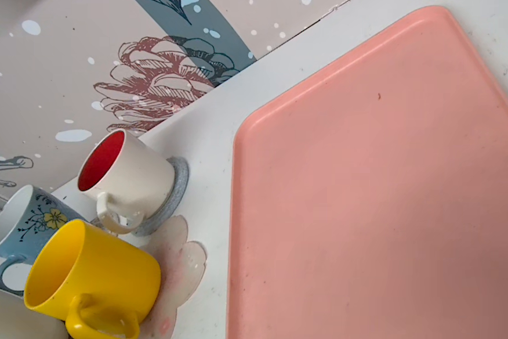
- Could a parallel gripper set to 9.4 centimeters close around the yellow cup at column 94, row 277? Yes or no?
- No.
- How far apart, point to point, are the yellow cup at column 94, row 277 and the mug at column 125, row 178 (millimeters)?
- 125 millimeters.
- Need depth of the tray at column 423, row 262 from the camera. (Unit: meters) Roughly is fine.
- 0.27 meters.
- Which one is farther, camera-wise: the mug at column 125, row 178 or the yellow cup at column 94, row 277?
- The mug.
